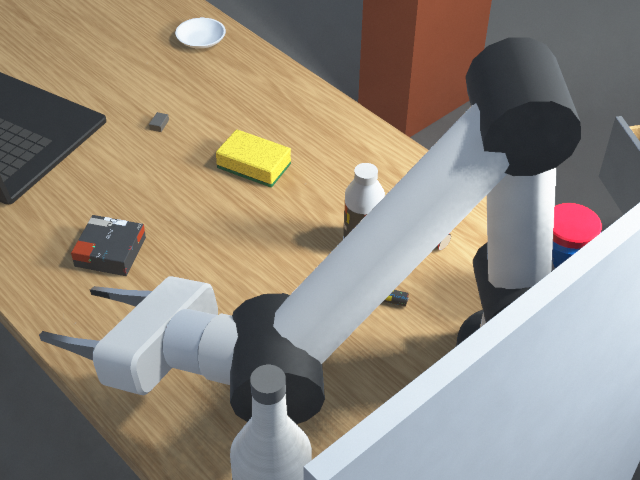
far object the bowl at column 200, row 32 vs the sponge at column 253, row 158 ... The bowl.
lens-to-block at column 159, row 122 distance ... 1.54 metres.
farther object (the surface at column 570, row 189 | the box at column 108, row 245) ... The surface at column 570, row 189.
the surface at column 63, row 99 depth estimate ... 1.58 metres.
